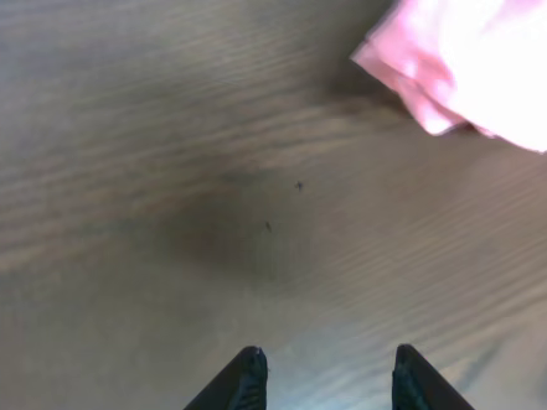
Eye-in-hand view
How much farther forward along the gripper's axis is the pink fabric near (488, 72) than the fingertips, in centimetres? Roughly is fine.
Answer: 17 centimetres.
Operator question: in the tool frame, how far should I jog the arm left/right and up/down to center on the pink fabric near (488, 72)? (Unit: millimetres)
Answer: 94 millimetres to the right; 49 millimetres up.
